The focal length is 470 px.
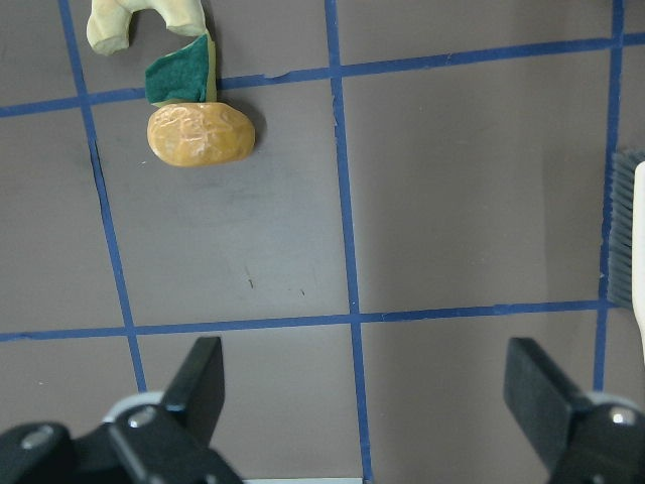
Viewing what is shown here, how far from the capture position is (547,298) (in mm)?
438

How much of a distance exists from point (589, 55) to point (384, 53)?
176 mm

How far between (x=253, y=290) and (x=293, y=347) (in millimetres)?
70

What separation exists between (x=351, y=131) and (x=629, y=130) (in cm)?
24.5

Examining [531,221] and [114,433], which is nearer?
[114,433]

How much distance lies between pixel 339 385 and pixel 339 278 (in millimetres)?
110

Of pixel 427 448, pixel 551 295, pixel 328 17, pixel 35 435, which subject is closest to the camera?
pixel 35 435

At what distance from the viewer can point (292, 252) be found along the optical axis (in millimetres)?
451

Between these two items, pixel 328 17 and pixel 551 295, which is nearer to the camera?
pixel 328 17

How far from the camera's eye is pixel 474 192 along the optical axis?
0.428 m

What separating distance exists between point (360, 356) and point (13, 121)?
407 mm

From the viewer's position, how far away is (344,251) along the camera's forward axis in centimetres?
44.7

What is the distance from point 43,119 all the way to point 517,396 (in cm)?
47.9

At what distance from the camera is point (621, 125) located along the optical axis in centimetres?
40.9

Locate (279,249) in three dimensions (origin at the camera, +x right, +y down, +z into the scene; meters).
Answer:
(-0.046, 0.009, 0.452)

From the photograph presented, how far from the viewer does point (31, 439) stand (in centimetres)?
9.1

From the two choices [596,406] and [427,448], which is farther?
[427,448]

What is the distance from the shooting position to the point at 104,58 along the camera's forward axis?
42.9cm

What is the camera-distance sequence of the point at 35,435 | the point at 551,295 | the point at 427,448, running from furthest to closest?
the point at 427,448
the point at 551,295
the point at 35,435

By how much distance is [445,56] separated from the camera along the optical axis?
1.339 ft

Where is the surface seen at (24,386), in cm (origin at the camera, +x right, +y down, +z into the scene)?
(-32.3, 15.6, 49.7)

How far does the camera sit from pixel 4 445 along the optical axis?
0.294 ft

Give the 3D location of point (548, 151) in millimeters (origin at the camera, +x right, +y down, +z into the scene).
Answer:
(198, -80, 416)
